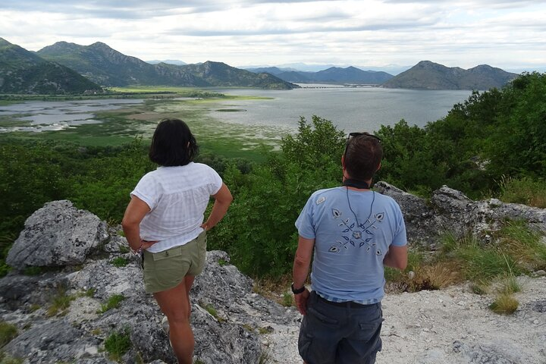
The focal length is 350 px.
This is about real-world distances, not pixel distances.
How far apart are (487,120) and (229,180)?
3914 cm

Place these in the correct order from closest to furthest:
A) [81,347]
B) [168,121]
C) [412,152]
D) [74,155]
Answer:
[168,121] → [81,347] → [412,152] → [74,155]

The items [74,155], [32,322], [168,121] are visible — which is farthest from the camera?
[74,155]

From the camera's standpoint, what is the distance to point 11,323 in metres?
4.65

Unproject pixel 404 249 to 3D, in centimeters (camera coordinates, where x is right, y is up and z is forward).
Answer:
(108, -55, 291)

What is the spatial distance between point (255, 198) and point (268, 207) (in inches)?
14.6

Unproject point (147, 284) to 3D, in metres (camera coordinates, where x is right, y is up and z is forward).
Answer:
(-1.11, -0.90, 3.11)

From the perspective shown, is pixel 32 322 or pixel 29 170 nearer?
pixel 32 322

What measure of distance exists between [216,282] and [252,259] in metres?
2.03

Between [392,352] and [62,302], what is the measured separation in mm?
4529

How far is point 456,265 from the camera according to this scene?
6781 mm

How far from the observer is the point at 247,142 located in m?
65.0

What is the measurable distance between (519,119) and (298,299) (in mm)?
16761

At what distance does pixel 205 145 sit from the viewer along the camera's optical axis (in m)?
61.1

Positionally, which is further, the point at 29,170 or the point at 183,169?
the point at 29,170

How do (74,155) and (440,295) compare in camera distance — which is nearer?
(440,295)

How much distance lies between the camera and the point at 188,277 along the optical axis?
3.52m

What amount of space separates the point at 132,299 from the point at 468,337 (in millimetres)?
4535

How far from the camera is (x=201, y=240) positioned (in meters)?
3.42

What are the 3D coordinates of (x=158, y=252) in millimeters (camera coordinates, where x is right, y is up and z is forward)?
(-1001, -618, 3074)

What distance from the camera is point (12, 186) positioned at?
31.3 ft

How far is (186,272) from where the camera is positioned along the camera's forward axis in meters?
3.24

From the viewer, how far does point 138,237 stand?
2.91m
